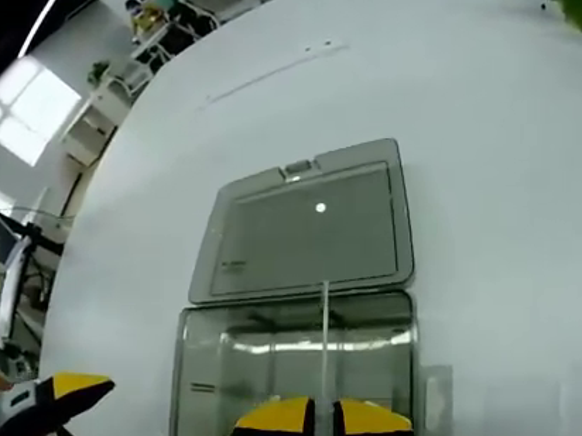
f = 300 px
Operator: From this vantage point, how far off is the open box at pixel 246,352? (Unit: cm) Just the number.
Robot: 21.2
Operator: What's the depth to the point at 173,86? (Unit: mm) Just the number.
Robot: 728
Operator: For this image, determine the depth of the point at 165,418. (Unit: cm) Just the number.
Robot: 22.1
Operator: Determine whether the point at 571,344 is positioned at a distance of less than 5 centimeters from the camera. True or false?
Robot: False.
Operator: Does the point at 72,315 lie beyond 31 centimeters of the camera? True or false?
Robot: True.
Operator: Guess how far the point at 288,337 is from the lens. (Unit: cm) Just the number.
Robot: 20.1
